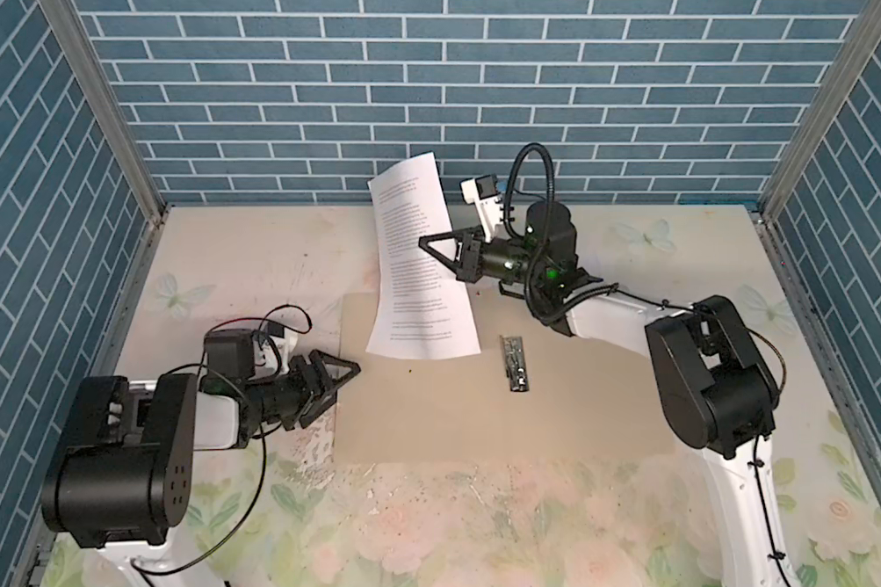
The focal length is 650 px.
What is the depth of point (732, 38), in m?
1.02
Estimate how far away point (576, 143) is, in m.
1.17
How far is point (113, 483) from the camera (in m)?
0.49
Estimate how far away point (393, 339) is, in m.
1.04
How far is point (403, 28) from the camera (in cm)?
100.0
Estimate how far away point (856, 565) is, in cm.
83.4
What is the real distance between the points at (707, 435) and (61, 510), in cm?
54.4
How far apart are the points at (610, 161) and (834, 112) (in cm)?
37.2
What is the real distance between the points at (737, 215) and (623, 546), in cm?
70.2
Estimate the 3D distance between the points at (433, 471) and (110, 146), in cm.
78.5
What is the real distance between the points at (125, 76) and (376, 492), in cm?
77.7
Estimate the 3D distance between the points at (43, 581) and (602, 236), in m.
1.01
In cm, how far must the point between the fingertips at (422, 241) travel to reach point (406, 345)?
17.8
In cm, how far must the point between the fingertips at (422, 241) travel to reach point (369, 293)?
20.7
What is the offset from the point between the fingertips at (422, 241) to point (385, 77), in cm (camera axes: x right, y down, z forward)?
-6.4, -27.3, 11.7
